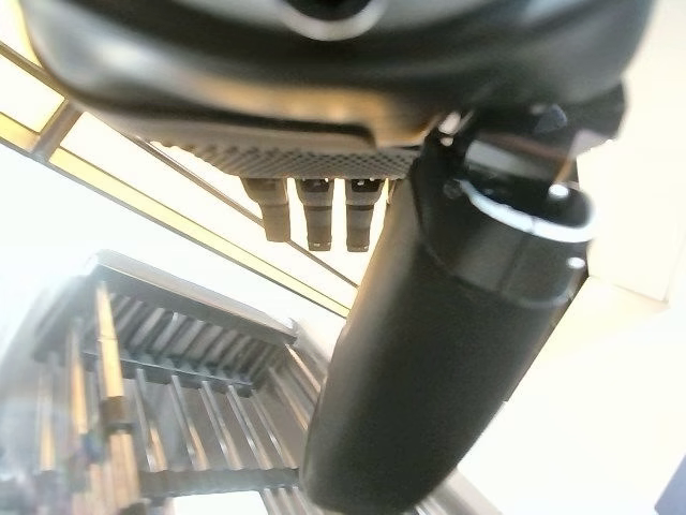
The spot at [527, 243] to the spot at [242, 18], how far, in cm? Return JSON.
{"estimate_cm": 5.1}

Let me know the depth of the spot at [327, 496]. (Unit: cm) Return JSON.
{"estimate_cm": 9.1}

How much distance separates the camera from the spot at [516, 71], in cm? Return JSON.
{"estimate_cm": 4.5}

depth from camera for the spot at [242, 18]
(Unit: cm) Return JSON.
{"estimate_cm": 4.0}

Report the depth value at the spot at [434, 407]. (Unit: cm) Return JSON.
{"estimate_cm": 7.0}

